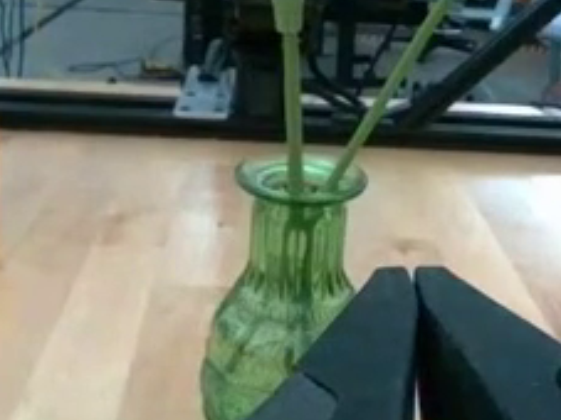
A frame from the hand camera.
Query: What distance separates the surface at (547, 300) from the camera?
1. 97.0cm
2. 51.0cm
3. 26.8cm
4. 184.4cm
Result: 2.
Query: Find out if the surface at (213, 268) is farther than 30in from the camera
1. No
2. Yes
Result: 1.
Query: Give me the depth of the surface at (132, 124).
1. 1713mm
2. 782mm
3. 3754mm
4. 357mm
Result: 2.
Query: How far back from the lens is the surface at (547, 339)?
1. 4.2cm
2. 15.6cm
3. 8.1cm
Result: 3.
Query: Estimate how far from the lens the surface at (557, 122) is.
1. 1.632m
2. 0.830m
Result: 2.
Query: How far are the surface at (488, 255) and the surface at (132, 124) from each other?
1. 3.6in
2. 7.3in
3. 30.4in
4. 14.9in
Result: 4.
